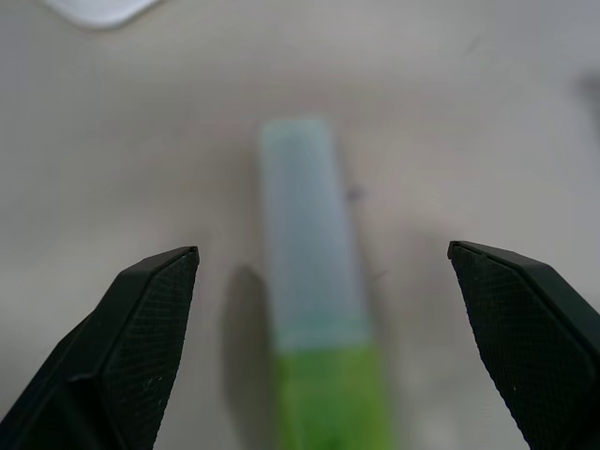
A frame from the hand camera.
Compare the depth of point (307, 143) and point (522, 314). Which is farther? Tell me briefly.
When point (307, 143) and point (522, 314) are compared by camera distance, the farther is point (307, 143).

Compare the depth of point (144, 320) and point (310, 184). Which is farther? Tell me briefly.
When point (144, 320) and point (310, 184) are compared by camera distance, the farther is point (310, 184).

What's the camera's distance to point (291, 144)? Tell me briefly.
Point (291, 144) has a depth from the camera of 11.4 cm.

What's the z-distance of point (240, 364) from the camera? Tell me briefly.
Seen from the camera, point (240, 364) lies at a depth of 9.8 cm.

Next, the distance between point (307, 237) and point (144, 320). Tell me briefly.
Measured in 3D, the distance from point (307, 237) to point (144, 320) is 4.7 cm.

